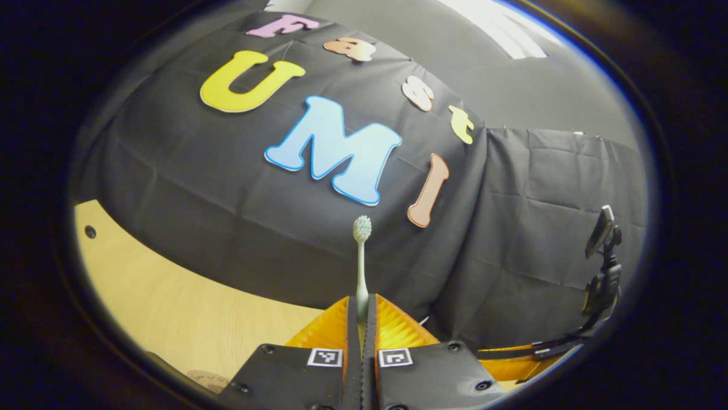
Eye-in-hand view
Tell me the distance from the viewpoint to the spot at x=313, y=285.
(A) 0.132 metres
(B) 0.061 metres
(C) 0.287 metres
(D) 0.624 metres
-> (D) 0.624 metres
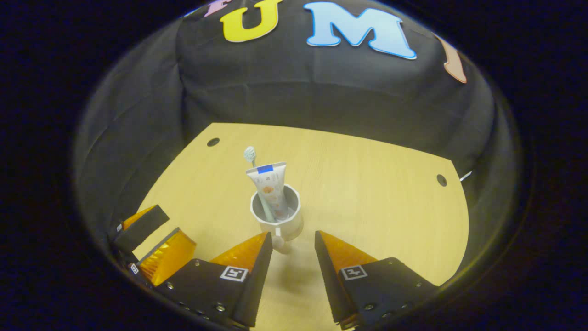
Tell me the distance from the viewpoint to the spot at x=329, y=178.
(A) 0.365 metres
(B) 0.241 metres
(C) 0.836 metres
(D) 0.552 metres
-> (A) 0.365 metres
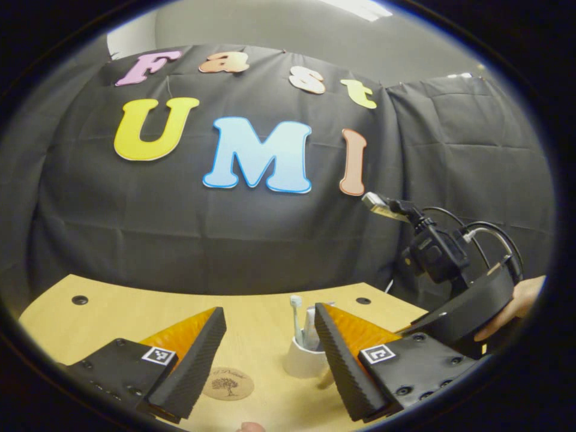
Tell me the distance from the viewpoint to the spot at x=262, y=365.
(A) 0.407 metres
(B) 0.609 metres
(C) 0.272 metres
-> (C) 0.272 metres
